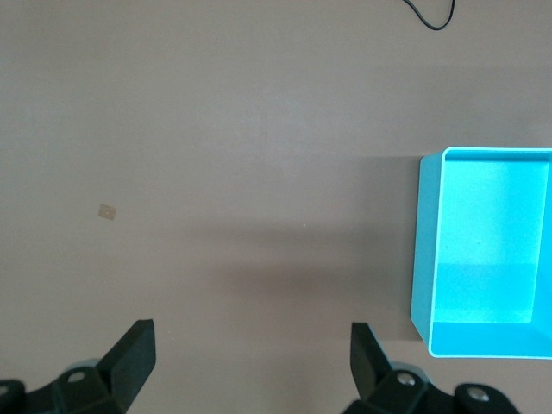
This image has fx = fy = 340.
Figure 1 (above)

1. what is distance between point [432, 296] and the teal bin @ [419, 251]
Estimated: 9.0 centimetres.
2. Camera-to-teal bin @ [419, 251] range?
The teal bin @ [419, 251] sits about 56.6 centimetres away.
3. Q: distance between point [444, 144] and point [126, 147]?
Just about 54.9 centimetres.
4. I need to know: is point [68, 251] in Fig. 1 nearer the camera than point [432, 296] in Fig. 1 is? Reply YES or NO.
NO
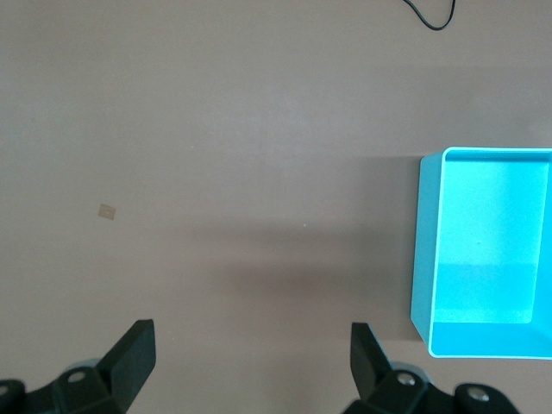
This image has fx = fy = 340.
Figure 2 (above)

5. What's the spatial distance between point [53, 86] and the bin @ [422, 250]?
It's about 68.5 centimetres.
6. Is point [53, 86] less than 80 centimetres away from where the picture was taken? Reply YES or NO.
YES
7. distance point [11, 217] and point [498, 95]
Roughly 87.7 centimetres.
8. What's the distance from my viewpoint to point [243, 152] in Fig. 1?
57.5 centimetres from the camera.
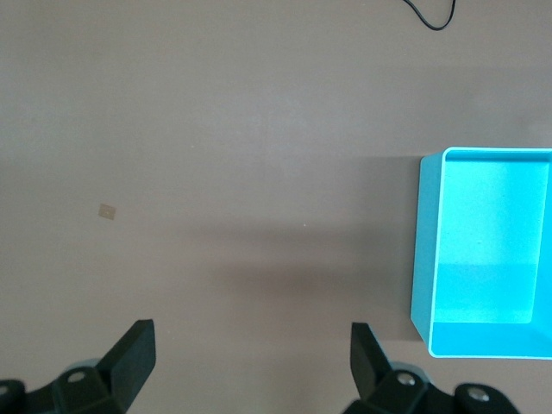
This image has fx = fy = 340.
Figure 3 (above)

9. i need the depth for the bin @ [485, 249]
Somewhere near 58.8 centimetres.
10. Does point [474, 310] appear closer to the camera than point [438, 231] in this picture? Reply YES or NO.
NO
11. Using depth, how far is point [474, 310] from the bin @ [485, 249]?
My estimate is 11.3 centimetres.
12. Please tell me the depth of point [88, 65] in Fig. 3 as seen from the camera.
About 56.2 centimetres from the camera.
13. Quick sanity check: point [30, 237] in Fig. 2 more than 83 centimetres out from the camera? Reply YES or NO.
NO
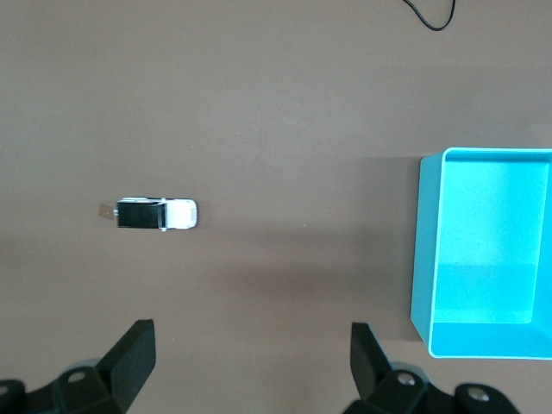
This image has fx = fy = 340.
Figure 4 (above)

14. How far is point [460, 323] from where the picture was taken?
Its depth is about 60.4 centimetres.
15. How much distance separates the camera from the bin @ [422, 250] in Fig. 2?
It's roughly 55.2 centimetres from the lens.
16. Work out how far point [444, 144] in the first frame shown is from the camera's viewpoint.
Approximately 56.9 centimetres.
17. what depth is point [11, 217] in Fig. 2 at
Approximately 59.6 centimetres.
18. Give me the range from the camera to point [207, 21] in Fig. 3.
55.0 centimetres or so.
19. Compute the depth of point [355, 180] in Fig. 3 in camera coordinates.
It's 57.8 centimetres away.
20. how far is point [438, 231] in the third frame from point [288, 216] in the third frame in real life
Roughly 24.0 centimetres in a straight line.
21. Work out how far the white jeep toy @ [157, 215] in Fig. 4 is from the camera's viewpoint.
Its depth is about 51.0 centimetres.
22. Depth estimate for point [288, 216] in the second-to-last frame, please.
The depth is 58.8 centimetres.
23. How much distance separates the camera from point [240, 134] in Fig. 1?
Approximately 57.2 centimetres.
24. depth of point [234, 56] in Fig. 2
Approximately 55.6 centimetres.
